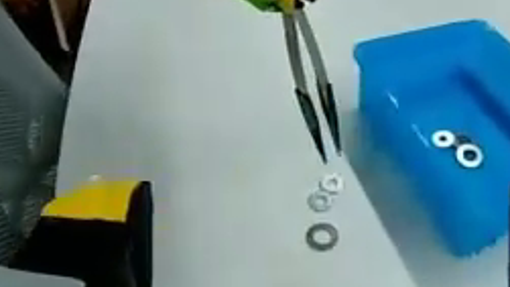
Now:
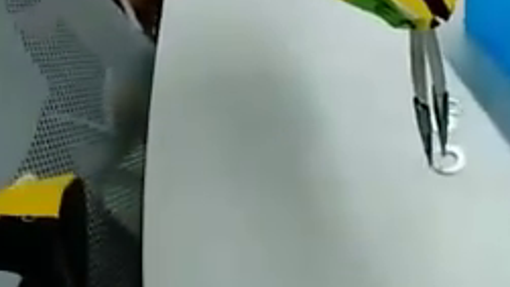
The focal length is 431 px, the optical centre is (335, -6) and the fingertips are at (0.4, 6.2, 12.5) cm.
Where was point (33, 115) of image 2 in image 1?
out of view
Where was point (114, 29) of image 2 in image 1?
[31, 71]
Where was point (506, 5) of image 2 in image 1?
[404, 83]
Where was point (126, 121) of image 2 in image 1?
[40, 162]
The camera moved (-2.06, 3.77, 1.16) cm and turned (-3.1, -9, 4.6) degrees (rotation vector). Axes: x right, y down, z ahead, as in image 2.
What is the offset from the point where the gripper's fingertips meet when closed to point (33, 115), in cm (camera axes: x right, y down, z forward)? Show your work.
Match in image 1: out of view, so can't triangulate
Depth by eye ≈ 21.2 cm
Right of the camera ≈ -18.8 cm
Down from the camera ≈ 7.5 cm
From the fingertips = (right, down, depth) − fingertips = (-18.8, 7.5, 21.2) − (0.4, 6.2, 12.5) = (-19.2, 1.3, 8.7) cm
Would the fingertips close on that exact spot? no
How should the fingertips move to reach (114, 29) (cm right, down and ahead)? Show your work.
Match in image 1: (31, 71)
Lens distortion: too large to triangulate
Depth by eye ≈ 31.3 cm
Right of the camera ≈ -17.7 cm
Down from the camera ≈ 2.8 cm
From the fingertips = (right, down, depth) − fingertips = (-17.7, 2.8, 31.3) − (0.4, 6.2, 12.5) = (-18.1, -3.4, 18.8) cm
Would the fingertips close on that exact spot? no
